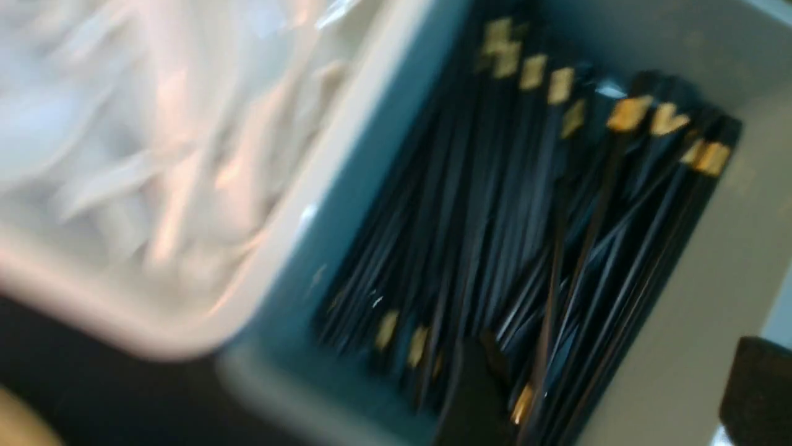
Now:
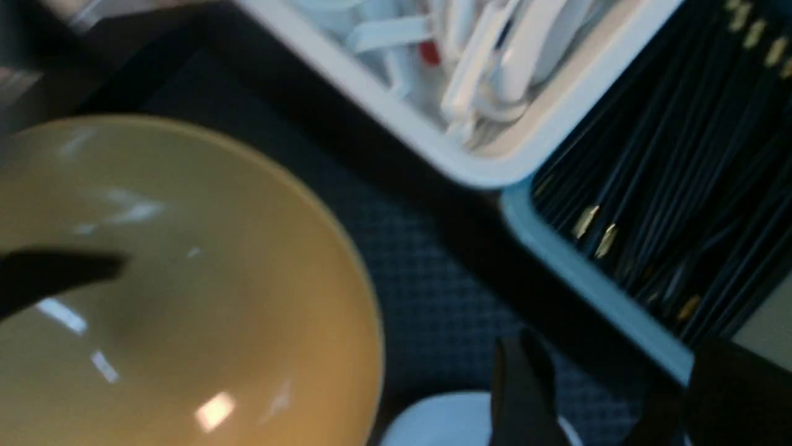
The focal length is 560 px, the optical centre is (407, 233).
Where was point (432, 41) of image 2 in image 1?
[156, 177]
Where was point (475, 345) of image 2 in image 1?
out of view
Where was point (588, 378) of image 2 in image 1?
out of view
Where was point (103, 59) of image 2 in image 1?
out of view
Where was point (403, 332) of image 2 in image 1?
out of view
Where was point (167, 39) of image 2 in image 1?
out of view
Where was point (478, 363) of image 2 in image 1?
out of view
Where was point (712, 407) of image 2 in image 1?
on the gripper
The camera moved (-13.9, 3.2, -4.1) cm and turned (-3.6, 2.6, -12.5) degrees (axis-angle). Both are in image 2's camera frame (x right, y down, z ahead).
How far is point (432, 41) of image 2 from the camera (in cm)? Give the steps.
Same point in image 1: (156, 177)
Lens distortion: small
Corrected for the turn = (156, 177) rotated by (3.6, -2.6, 12.5) degrees = (145, 82)
Shift in x = 145 - 432 = -287 px
Pixels from centre = 145 - 407 = -262 px
Depth = (focal length * move right - pixels from centre * move ahead) / shift = (560 * (-13.9) - (-262) * (-4.1)) / (-287) = (-7784 - 1074.2) / (-287) = -8858.2 / (-287) = 30.9 cm
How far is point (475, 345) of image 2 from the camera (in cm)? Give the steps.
Same point in image 1: out of view, so can't triangulate
Depth ~ 36.1 cm
